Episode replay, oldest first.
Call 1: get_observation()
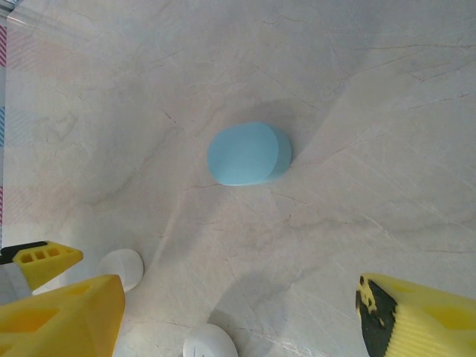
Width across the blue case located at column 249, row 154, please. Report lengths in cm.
4.1 cm
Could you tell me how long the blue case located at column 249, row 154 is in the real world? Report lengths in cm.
6.2 cm
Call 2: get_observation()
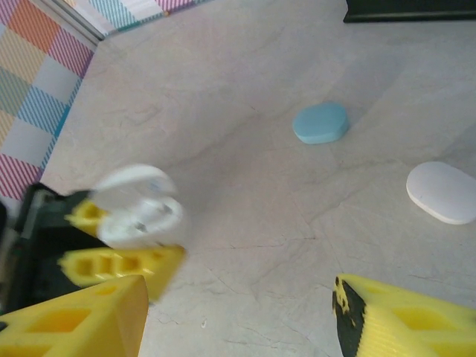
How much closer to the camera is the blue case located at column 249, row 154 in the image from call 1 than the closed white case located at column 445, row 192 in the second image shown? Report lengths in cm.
5.1 cm
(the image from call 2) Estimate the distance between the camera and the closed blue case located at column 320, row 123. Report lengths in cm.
32.1 cm
